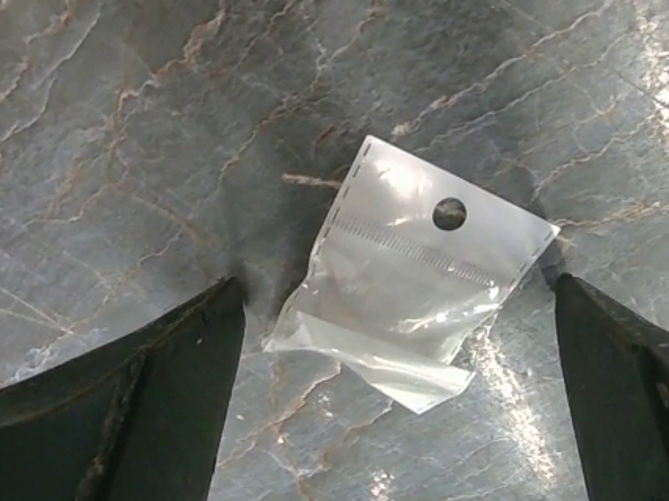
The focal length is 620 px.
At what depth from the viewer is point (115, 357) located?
3.93 inches

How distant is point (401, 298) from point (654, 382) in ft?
0.228

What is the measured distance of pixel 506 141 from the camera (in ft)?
0.419

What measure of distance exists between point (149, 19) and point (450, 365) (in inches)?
4.00

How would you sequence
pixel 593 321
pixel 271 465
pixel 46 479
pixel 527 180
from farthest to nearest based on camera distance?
pixel 271 465, pixel 527 180, pixel 593 321, pixel 46 479

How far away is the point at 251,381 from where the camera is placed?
174mm

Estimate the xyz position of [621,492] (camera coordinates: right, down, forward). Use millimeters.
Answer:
(47, 40, 99)

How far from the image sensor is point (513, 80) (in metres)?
0.120

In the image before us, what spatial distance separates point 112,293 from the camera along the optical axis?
0.524ft

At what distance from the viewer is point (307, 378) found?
0.563ft

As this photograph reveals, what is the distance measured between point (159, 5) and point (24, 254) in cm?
7.2

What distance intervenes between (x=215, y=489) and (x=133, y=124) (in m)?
0.122

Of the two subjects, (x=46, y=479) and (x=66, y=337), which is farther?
(x=66, y=337)

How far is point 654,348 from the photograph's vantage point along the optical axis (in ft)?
0.299

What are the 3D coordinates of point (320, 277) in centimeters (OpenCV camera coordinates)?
(-0.3, 0.6, 14.0)

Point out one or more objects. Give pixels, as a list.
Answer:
- small clear plastic bag (412, 271)

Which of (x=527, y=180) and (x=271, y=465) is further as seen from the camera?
(x=271, y=465)

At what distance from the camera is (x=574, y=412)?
12.7 centimetres
